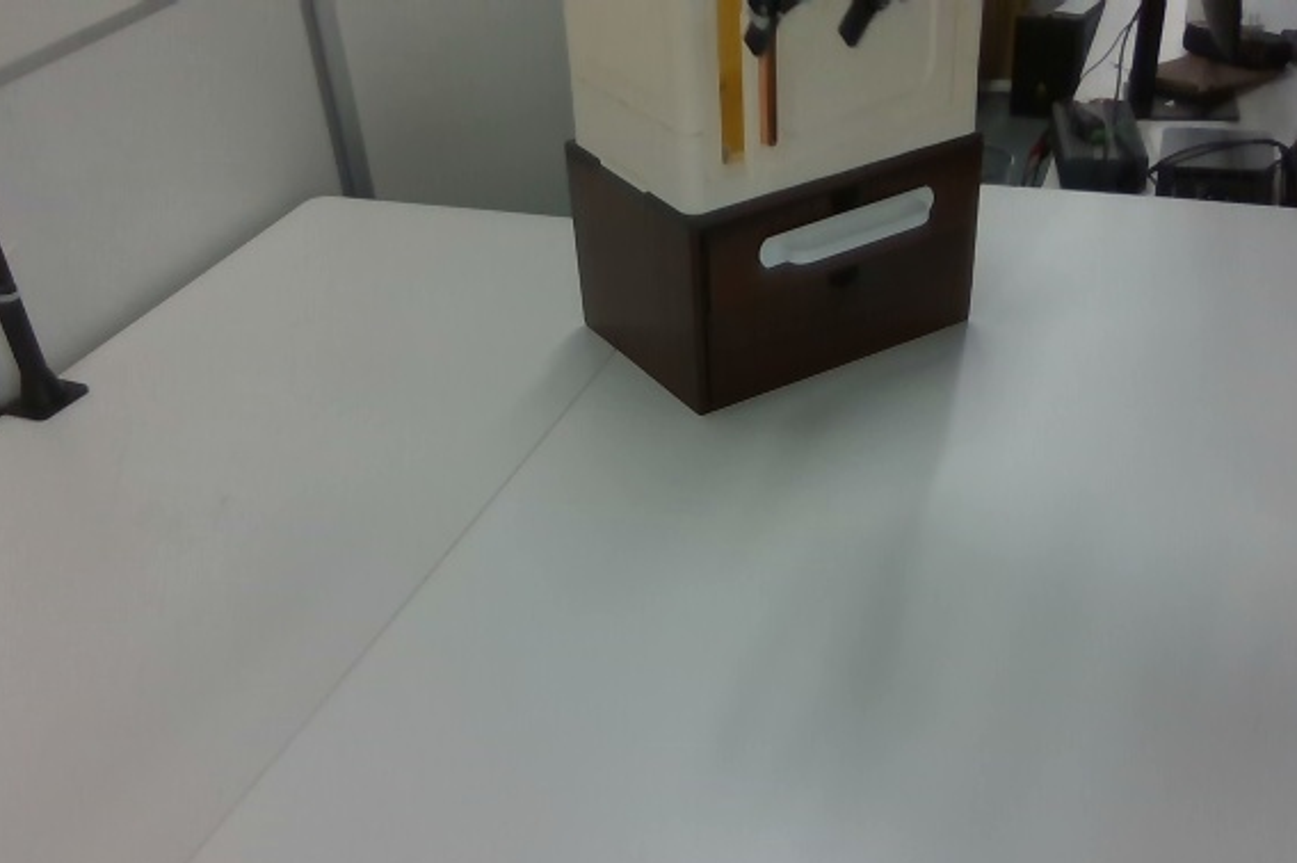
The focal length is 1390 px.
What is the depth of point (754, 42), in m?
1.045
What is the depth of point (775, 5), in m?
1.014
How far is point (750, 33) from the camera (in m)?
1.046
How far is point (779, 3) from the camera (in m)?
1.013
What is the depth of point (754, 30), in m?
1.038
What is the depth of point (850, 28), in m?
1.094
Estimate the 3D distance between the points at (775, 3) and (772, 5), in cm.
0.2
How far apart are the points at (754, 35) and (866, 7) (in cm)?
10.1
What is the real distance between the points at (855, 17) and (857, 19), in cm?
0.3
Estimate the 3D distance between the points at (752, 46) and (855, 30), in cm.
9.7
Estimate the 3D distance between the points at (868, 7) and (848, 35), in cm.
3.0
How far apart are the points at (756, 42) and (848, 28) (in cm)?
9.5
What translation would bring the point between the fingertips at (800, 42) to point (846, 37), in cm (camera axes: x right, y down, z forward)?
3.8, -1.0, 1.9
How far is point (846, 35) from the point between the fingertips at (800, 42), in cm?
4.3
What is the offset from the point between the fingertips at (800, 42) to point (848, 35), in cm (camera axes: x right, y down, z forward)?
3.9, -1.1, 1.6
